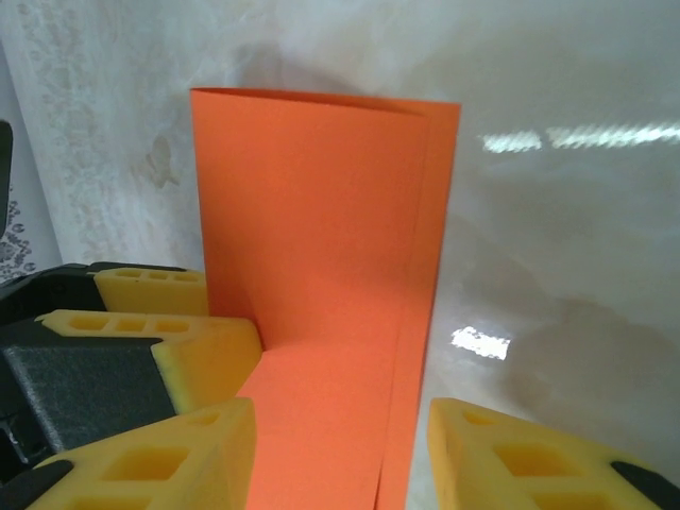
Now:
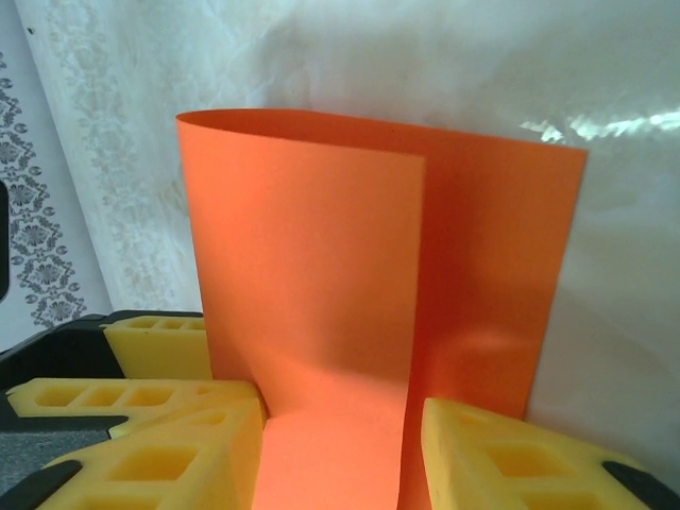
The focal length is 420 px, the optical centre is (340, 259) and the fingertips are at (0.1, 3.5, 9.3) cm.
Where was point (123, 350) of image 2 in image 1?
[113, 295]
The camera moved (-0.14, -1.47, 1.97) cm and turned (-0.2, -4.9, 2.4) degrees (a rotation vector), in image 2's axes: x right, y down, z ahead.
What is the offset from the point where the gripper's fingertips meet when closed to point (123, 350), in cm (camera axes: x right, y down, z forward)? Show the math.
Match in image 1: (113, 295)
Lens distortion: small
With the camera's turn undone = (113, 295) rotated by (0.2, 4.9, -2.4) degrees = (159, 300)
Disparity in y = 300 - 350 = -50 px
Pixels from centre = 300 - 259 = 41 px
Depth = (focal length × move down - pixels from centre × move ahead) / disparity = (420 × (-1.47) - 41 × 1.97) / (-50) = (-617.4 - 80.77) / (-50) = -698.17 / (-50) = 14.0 cm
Right of the camera = (x - centre x) × depth / focal length = (123 - 340) × 14.0 / 420 = -7.2 cm
Down from the camera = (y - centre y) × depth / focal length = (350 - 259) × 14.0 / 420 = 3.0 cm
Offset = (right, down, depth) - fingertips = (-7.2, 3.0, 14.0) - (0.1, 3.5, 9.3) = (-7.3, -0.5, 4.7) cm
Between the fingers? no
